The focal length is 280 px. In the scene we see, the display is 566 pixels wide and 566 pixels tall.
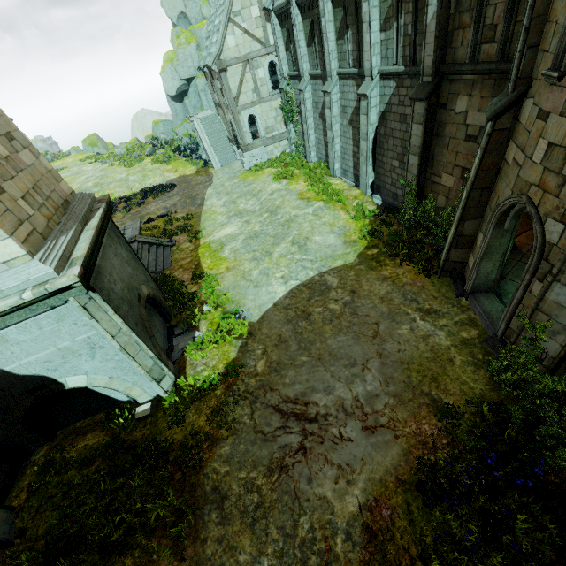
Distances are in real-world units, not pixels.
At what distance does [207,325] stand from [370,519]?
7934mm

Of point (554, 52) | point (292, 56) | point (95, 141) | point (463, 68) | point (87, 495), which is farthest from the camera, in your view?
point (95, 141)

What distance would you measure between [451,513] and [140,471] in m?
7.22

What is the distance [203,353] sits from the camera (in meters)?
9.68

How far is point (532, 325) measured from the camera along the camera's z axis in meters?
6.08

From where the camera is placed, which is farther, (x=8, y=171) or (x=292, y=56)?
(x=292, y=56)

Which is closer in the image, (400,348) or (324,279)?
(400,348)

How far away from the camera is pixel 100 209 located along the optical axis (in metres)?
8.66

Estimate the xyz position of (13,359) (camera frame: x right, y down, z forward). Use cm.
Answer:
(-632, 180, 664)

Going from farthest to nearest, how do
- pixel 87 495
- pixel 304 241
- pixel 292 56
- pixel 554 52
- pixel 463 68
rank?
pixel 292 56, pixel 304 241, pixel 463 68, pixel 87 495, pixel 554 52

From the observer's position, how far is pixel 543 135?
18.9 feet

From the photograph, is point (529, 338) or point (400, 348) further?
point (400, 348)

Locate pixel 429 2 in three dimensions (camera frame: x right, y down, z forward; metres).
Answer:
(4.60, -8.83, 8.90)

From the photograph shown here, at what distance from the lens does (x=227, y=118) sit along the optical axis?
24.9 m

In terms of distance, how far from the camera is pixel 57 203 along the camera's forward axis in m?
7.68

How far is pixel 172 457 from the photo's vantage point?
7.45 metres

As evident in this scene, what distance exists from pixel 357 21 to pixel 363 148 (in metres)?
5.18

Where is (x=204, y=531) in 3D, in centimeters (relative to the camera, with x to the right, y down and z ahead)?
(-177, 559, 638)

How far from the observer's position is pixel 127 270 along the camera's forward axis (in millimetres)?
9352

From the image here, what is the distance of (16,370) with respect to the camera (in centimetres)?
683

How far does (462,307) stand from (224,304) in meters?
8.73

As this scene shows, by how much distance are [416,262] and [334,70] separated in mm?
11595

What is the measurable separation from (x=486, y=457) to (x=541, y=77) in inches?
314
